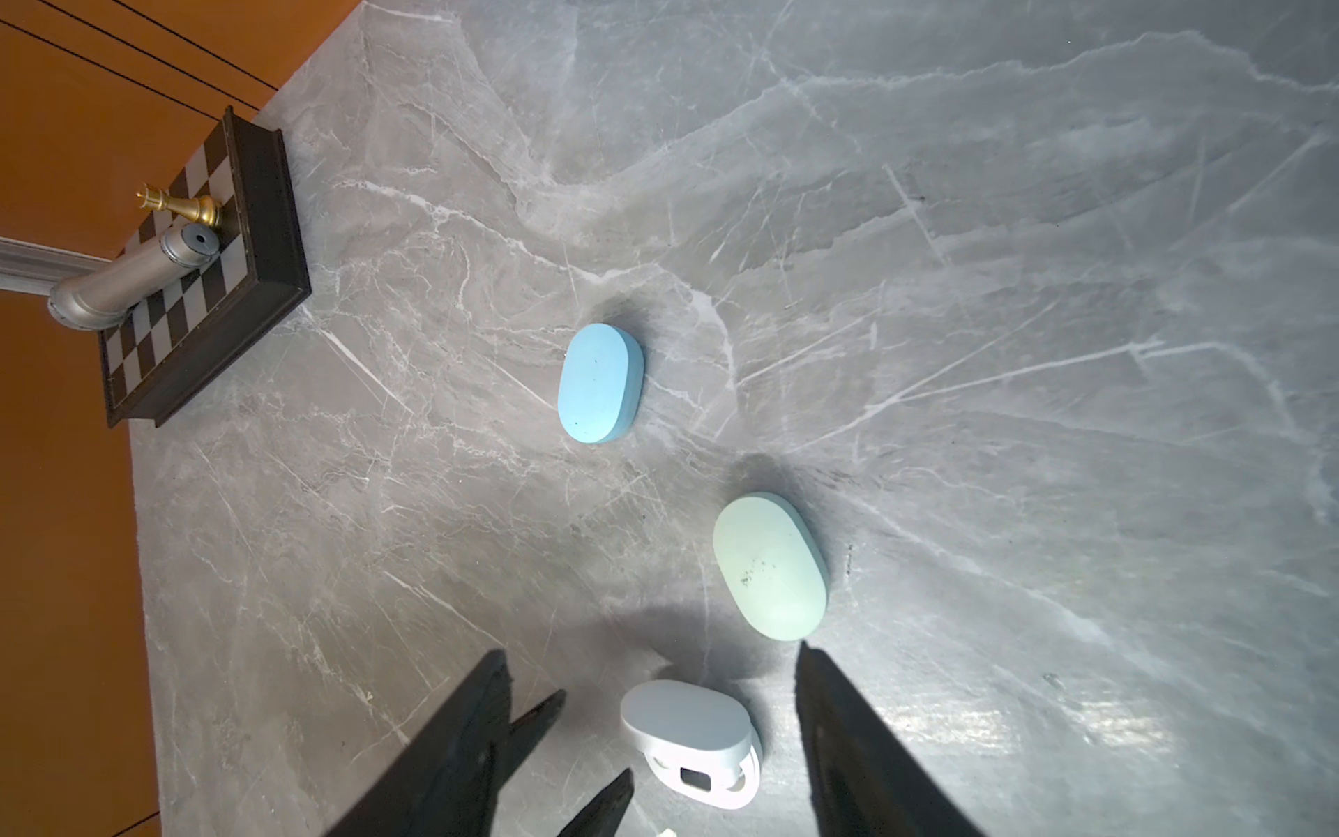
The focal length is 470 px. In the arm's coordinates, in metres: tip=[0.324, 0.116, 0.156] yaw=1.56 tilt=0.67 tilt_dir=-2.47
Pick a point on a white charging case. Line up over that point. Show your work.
White charging case: pixel (690, 727)
Where the gripper would land: (781, 549)
Error right in the picture ≈ -0.036 m
Error up in the picture ≈ -0.071 m
Picture right, in the arm's axes = (cos(yaw), sin(yaw)) = (cos(1.56), sin(1.56)) = (0.011, 1.000)
Picture up, in the arm's axes = (-sin(yaw), cos(yaw)) = (-1.000, 0.011)
Move = error right × picture right + error up × picture up = -0.036 × (0.011, 1.000) + (-0.071) × (-1.000, 0.011) = (0.071, -0.037) m
Goal = tip + move = (0.324, 0.116) + (0.071, -0.037) = (0.395, 0.079) m
Distance to move = √(0.071² + (-0.037)²) = 0.080 m
Lined up already (within 0.02 m)? 0.080 ≥ 0.02, so no
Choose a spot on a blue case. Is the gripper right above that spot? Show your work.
Blue case: pixel (607, 364)
Where the gripper would land: (781, 549)
Error right in the picture ≈ -0.088 m
Error up in the picture ≈ 0.078 m
Picture right, in the arm's axes = (cos(yaw), sin(yaw)) = (cos(1.56), sin(1.56)) = (0.011, 1.000)
Picture up, in the arm's axes = (-sin(yaw), cos(yaw)) = (-1.000, 0.011)
Move = error right × picture right + error up × picture up = -0.088 × (0.011, 1.000) + 0.078 × (-1.000, 0.011) = (-0.079, -0.087) m
Goal = tip + move = (0.324, 0.116) + (-0.079, -0.087) = (0.245, 0.029) m
Distance to move = √((-0.079)² + (-0.087)²) = 0.118 m
Lined up (within 0.02 m)? 0.118 ≥ 0.02, so no
